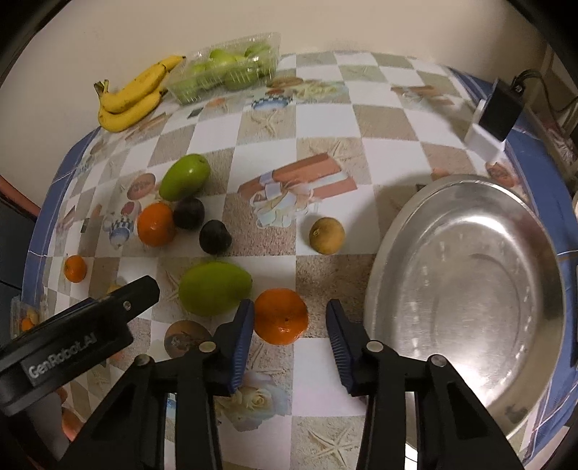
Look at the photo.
**Question:** Point to a green mango. Don't guess: give null if it isn't shown.
**Answer:** (214, 287)

**Question:** Where along the depth axis is the orange at (281, 315), counting from the camera? Don't guess: give null if it isn't shown.
**Answer:** 12.6cm

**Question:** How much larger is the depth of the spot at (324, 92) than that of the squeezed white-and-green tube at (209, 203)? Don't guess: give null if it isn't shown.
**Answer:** null

